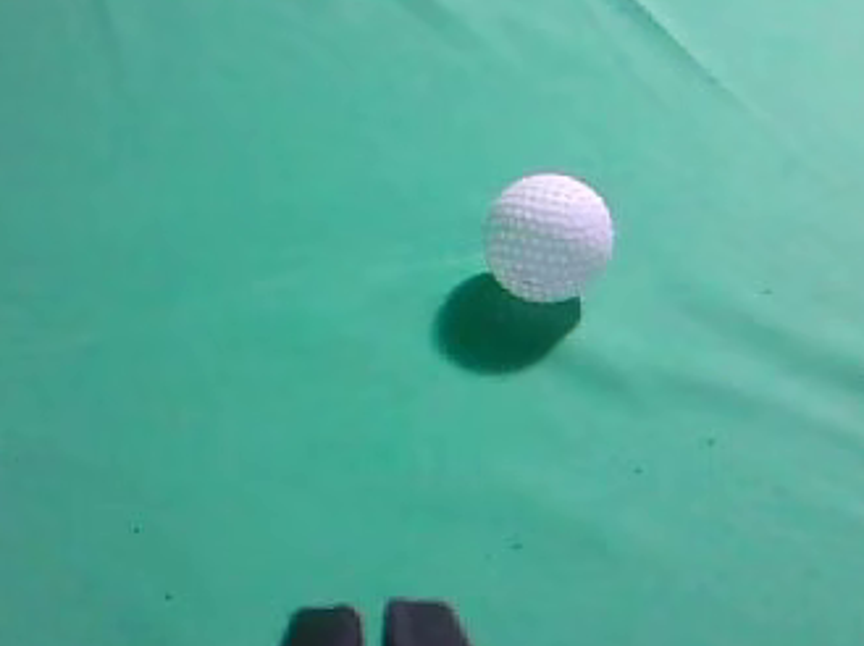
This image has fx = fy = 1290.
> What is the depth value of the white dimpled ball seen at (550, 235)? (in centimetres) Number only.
38.1
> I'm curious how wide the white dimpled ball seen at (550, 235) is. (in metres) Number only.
0.038
